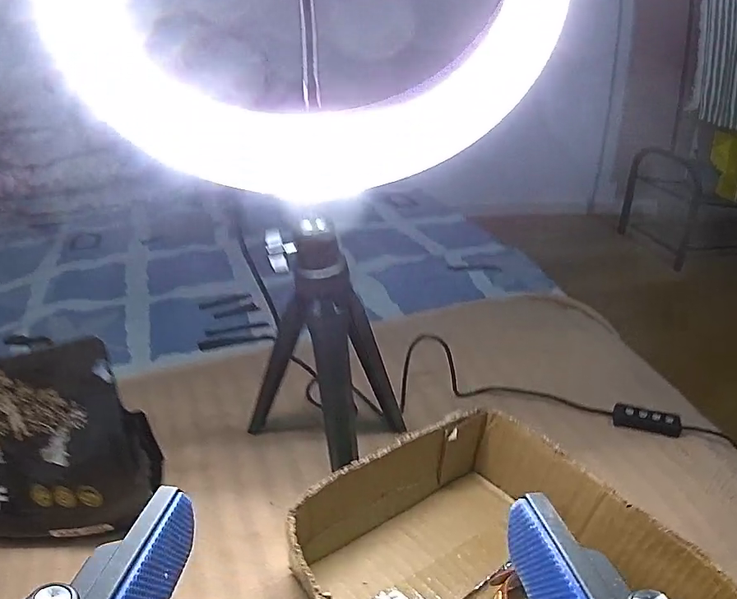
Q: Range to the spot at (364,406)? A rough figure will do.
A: 0.43 metres
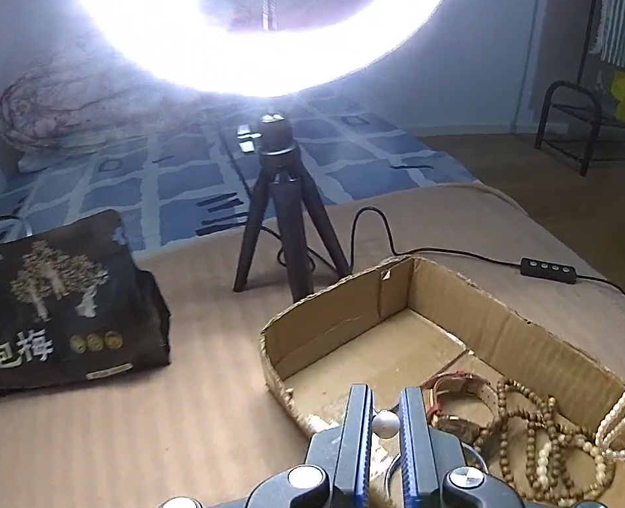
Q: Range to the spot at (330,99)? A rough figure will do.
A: 1.16 metres
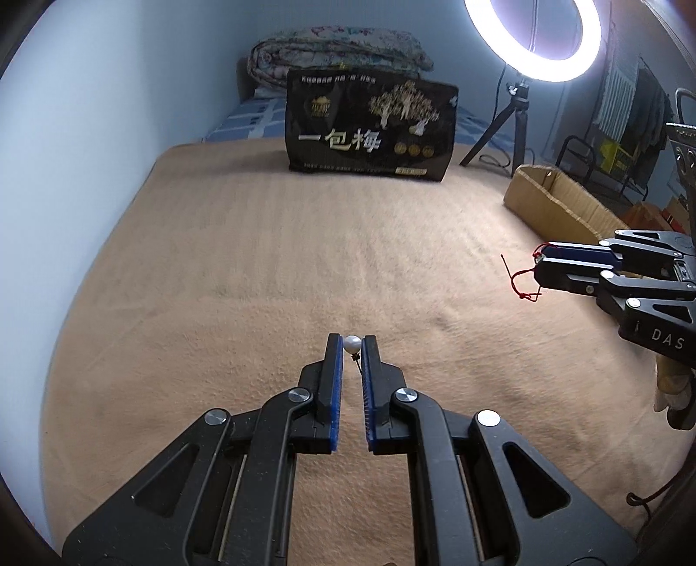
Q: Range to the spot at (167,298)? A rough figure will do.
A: 0.19 metres
